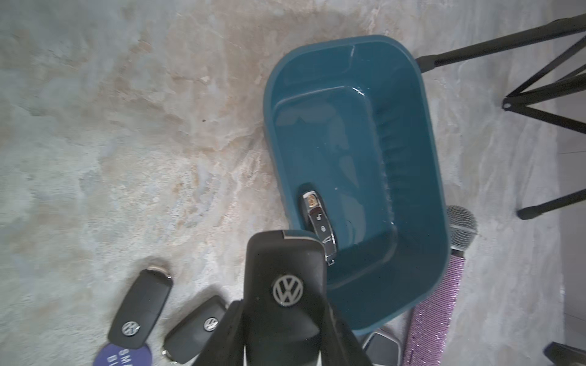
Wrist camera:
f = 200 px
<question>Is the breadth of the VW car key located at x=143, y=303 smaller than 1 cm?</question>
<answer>No</answer>
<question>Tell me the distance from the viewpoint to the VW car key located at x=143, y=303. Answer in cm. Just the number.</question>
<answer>18.1</answer>
